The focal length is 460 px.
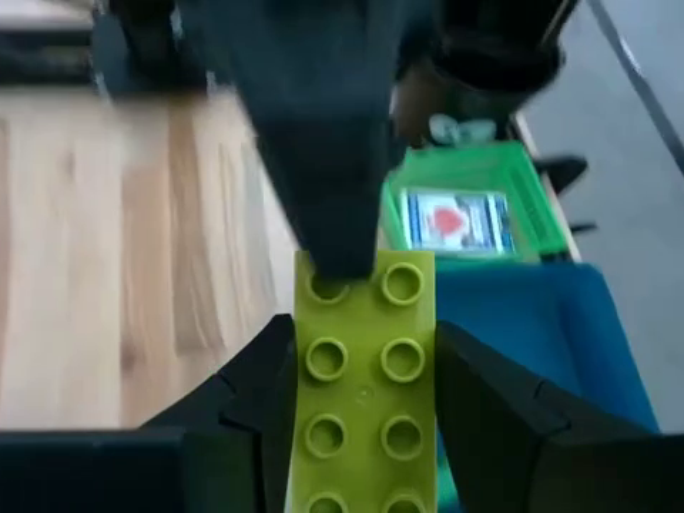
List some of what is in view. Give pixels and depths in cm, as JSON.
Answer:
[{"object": "lime brick", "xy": [362, 379], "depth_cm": 9.7}]

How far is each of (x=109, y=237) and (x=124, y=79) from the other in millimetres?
168

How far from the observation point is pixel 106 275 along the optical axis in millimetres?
388

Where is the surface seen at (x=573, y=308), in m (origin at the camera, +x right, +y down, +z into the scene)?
(0.209, 0.047, 0.428)

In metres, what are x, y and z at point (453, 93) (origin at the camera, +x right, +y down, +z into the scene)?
(0.097, -0.142, 0.409)

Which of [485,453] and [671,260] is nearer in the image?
[485,453]

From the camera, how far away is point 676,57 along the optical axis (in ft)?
6.751

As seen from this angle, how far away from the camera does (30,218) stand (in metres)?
0.396

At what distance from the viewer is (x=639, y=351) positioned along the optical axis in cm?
142.6

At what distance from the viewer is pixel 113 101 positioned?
1.511ft

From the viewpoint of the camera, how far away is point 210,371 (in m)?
0.372

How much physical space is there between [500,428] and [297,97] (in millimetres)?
68

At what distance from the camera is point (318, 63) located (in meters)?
0.091

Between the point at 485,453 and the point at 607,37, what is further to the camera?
the point at 607,37

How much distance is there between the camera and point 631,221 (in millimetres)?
1633

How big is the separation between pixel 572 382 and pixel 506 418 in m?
0.406

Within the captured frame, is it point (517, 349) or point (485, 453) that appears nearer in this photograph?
point (485, 453)
